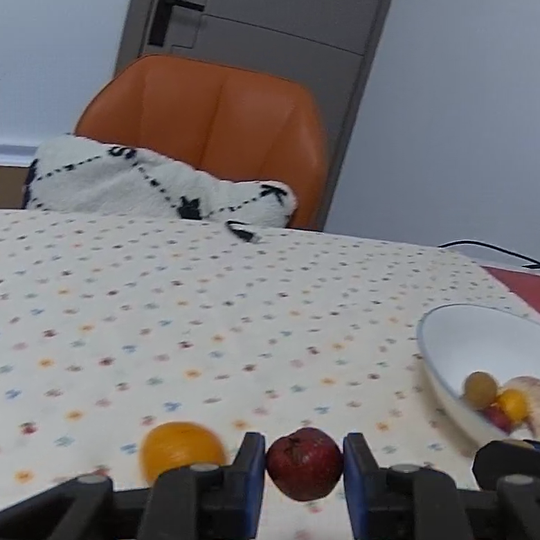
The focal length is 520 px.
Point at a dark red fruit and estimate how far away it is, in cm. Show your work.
Pixel: (303, 463)
Endpoints: (290, 433), (322, 498)
Size in pixels = √((322 − 290)² + (498 − 433)²) = 72 px
Physical size ≈ 2.0 cm
Depth = focal length × physical size / size in pixels = 520 × 2.0 / 72 = 14.4 cm
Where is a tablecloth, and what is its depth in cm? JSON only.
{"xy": [35, 332], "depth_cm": 28.8}
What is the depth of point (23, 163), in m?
1.330
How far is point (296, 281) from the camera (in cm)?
45.9
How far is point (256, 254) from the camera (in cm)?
48.7
